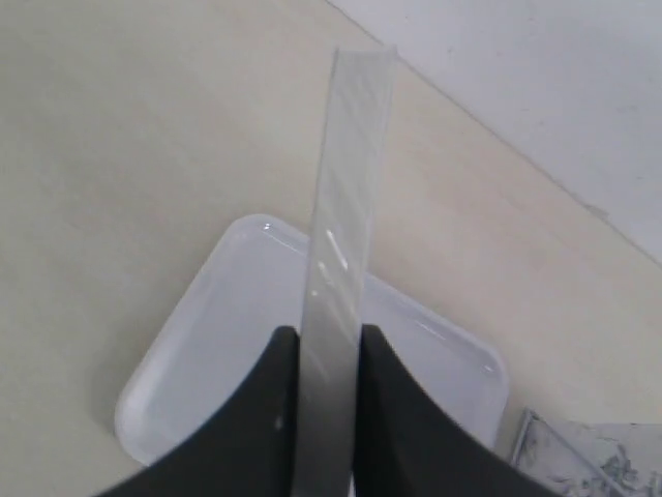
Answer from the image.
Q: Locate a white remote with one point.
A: No white remote in view, so I can't say.
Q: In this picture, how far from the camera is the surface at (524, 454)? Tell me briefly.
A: 410mm.
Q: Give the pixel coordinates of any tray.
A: (208, 343)
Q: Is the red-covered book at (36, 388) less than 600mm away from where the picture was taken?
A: I don't see the red-covered book anywhere in the frame.
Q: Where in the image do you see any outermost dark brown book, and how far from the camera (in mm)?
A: I can't spot any outermost dark brown book.
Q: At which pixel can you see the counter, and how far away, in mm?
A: (115, 145), 406mm
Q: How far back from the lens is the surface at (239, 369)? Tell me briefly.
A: Around 373mm.
